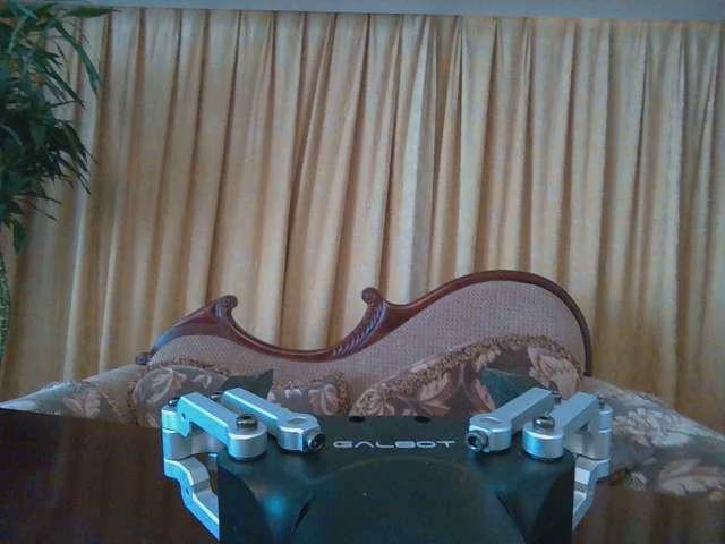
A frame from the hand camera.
Input: Checking: how far is point (431, 197) from point (116, 76), in feet? Leave out the unit.
Output: 5.9
Input: Checking: how far is point (511, 137) from point (700, 309), in feet? Leave out the unit.
Output: 4.0
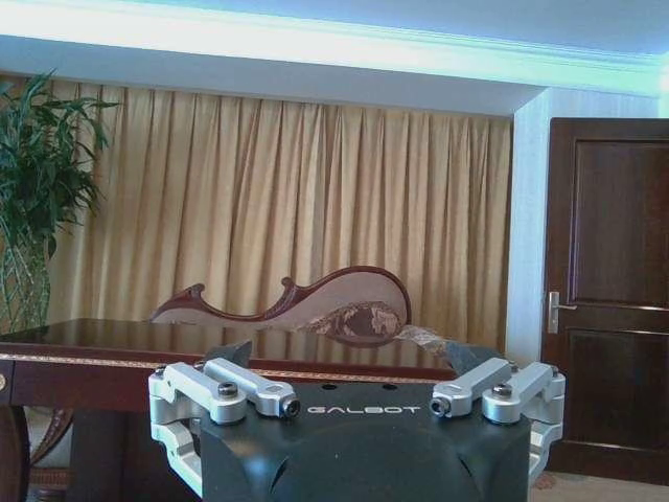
Input: Checking: how far is point (628, 335) from point (343, 265), in feet? Leave out the unit.
Output: 6.1
Input: Checking: how far is point (193, 86) from point (241, 119), in feet? Leave out the unit.
Output: 1.4
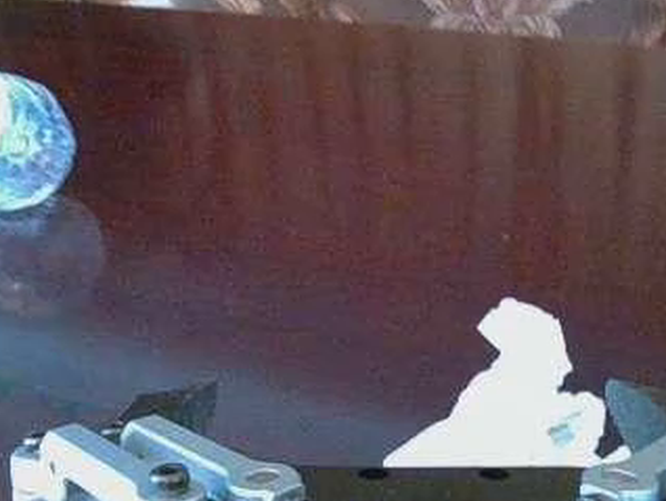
Input: Checking: how far is point (300, 36) from point (419, 372), in feet? Leave out the unit.
Output: 1.1
Input: Checking: how far is point (202, 143) from point (489, 405), in feet? Leave out the unit.
Output: 0.8
